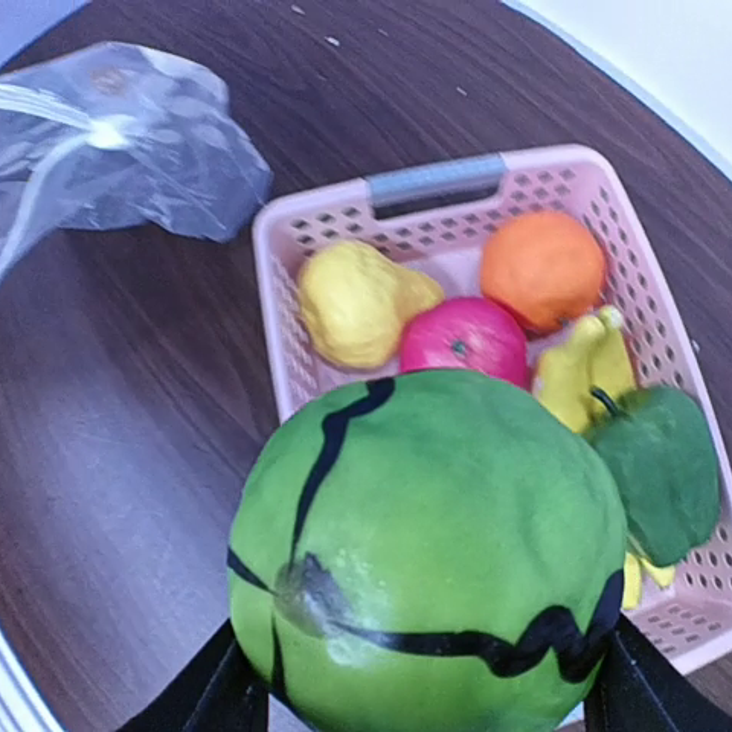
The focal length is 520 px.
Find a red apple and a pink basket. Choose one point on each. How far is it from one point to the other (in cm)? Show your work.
Red apple: pixel (471, 334), depth ≈ 26.2 cm
Pink basket: pixel (699, 618), depth ≈ 23.9 cm
Difference in the image plane ≈ 20.6 cm
Depth difference = 26.2 - 23.9 = 2.3 cm
Distance = √(difference in the image plane² + depth difference²) = √(20.6² + 2.3²) = 20.7 cm
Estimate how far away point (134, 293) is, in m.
0.34
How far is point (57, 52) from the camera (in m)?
0.43
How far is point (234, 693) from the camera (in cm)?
6.7
